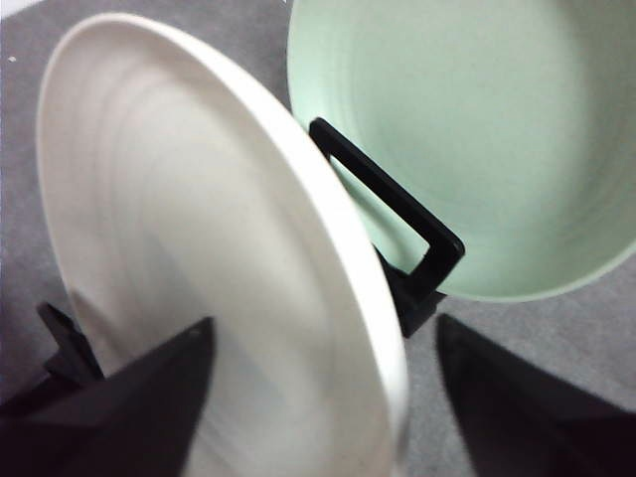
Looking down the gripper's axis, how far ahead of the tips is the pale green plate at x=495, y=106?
4.2 inches.
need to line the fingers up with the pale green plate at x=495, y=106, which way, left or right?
Right.
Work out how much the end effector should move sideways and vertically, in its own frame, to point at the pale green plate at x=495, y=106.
Right 3.1 inches, up 2.2 inches.
